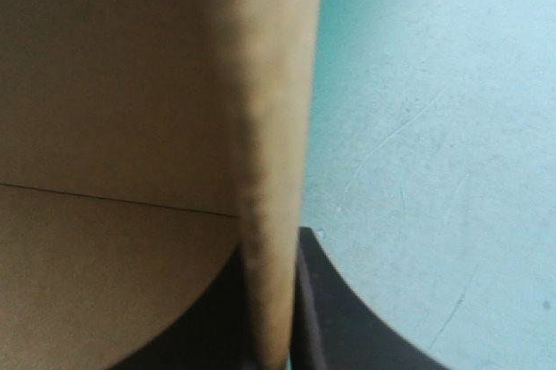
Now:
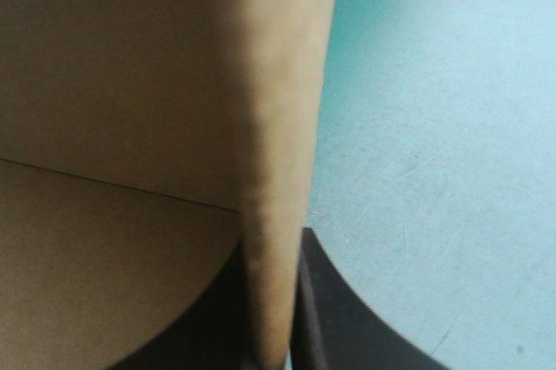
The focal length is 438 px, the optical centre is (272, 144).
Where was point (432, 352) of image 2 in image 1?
[447, 320]
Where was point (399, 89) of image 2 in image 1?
[382, 41]
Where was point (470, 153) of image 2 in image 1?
[467, 98]
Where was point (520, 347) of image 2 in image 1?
[546, 303]
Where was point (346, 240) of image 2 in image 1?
[339, 209]
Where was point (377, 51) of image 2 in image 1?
[354, 6]
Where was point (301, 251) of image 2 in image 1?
on the gripper
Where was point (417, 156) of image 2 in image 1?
[408, 110]
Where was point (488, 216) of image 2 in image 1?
[494, 163]
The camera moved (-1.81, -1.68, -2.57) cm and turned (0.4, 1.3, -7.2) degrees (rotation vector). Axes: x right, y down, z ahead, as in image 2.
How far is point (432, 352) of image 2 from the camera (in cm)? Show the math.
Match in image 1: (447, 320)
Lens distortion: small
With the camera's turn undone = (447, 320) rotated by (-0.4, -1.3, 7.2) degrees = (413, 342)
Shift in x = 413 - 432 = -19 px
Pixels from centre = 413 - 272 = 141 px
Depth = (focal length * move right - pixels from centre * move ahead) / shift = (438 * (-1.81) - 141 * (-2.57)) / (-19) = (-792.78 - (-362.37)) / (-19) = -430.41 / (-19) = 22.7 cm
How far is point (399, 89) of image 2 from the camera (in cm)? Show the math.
Match in image 1: (382, 41)
Lens distortion: small
With the camera's turn undone = (382, 41) rotated by (-0.4, -1.3, 7.2) degrees = (383, 59)
Shift in y = 59 - 89 = -30 px
Pixels from centre = 59 - 144 = -85 px
Depth = (focal length * move down - pixels from centre * move ahead) / shift = (438 * (-1.68) - (-85) * (-2.57)) / (-30) = (-735.84 - 218.45) / (-30) = -954.29 / (-30) = 31.8 cm
